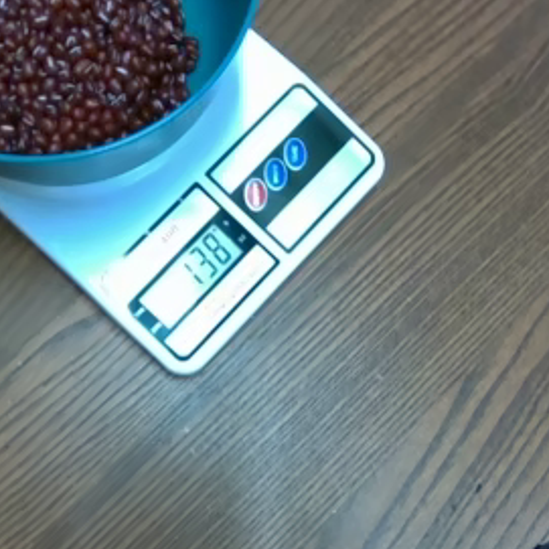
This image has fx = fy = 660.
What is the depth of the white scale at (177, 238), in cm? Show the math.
Physical span ≈ 15.1 cm
Opposite edges: (68, 273), (277, 53)
Span in the image = √((277 − 68)² + (273 − 53)²) = 303 px
Distance = focal length × physical span / span in the image = 660 × 15.1 / 303 = 32.9 cm
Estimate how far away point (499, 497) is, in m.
0.318
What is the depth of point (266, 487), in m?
0.316
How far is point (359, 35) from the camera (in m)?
0.353
